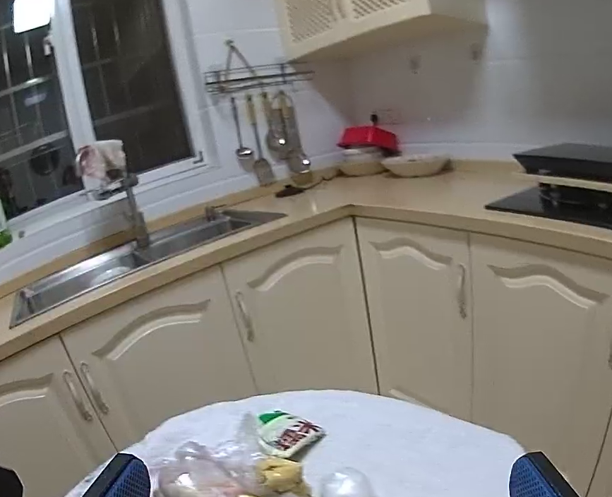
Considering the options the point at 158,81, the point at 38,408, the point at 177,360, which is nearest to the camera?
the point at 38,408

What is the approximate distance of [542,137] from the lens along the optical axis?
1.255m

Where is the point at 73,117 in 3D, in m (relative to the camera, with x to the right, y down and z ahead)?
(-0.840, -0.514, 1.389)

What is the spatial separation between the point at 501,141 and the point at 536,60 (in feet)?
1.085

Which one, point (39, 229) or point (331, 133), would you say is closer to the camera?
point (39, 229)

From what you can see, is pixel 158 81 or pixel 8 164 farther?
pixel 158 81

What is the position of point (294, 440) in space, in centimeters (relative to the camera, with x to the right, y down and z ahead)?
(-1.4, 20.8, 44.3)

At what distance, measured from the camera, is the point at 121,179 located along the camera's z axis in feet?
4.246

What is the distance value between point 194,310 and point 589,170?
3.167ft

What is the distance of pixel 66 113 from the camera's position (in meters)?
1.374

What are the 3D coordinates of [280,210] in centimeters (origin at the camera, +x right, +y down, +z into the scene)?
(-7.9, -11.8, 135.0)

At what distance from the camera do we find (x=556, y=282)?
792 millimetres

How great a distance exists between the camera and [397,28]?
1.324 metres

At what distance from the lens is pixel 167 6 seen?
1.501m

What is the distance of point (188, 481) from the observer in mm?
323

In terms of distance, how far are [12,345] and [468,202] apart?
114.6cm

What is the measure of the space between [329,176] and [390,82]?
0.483 meters

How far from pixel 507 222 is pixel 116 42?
1.493 meters

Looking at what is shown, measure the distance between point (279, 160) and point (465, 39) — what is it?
86.7 cm

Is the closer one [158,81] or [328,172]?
[158,81]

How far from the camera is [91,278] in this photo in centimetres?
110.6

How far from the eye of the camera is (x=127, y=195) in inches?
52.34

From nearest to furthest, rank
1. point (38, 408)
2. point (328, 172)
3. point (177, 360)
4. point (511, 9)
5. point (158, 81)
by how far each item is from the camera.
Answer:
point (38, 408) < point (177, 360) < point (511, 9) < point (158, 81) < point (328, 172)
